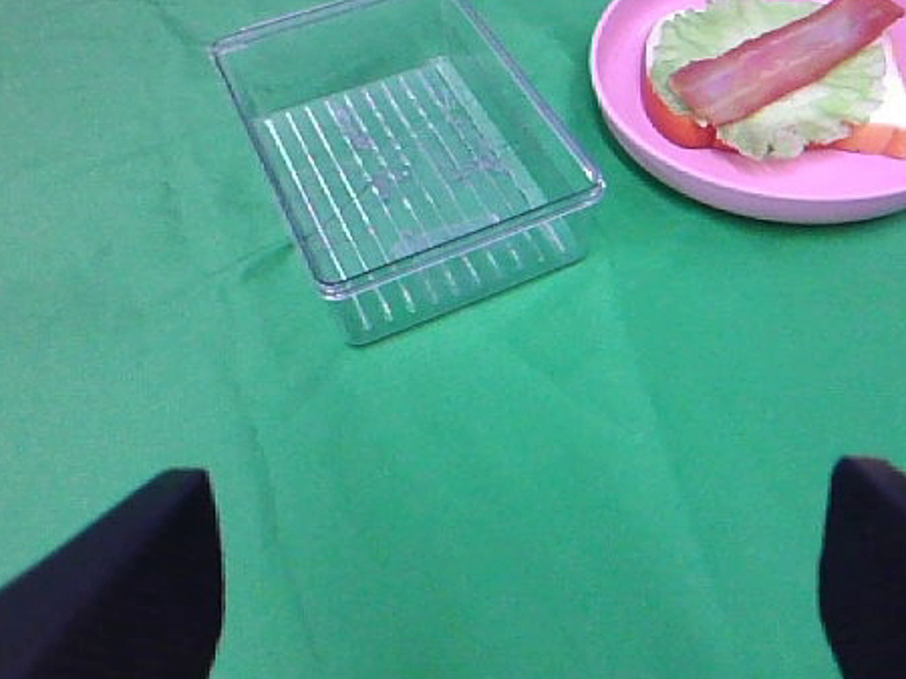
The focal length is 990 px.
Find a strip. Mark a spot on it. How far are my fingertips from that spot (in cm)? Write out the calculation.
Where the fingertips would meet: at (516, 533), depth ≈ 12.1 cm
Strip: at (778, 63), depth ≈ 50.6 cm
Ahead = object depth − fingertip depth = 50.6 − 12.1 = 38.5 cm
Right of the fingertips ≈ 13.2 cm
Down from the fingertips ≈ -13.8 cm
Distance = √(ahead² + right² + down²) = √(38.5² + 13.2² + (-13.8)²) = 43.0 cm
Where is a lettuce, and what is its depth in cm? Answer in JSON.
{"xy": [818, 113], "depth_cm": 49.3}
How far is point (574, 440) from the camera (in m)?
0.408
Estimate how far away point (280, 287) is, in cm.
46.7
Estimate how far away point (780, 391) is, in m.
0.419
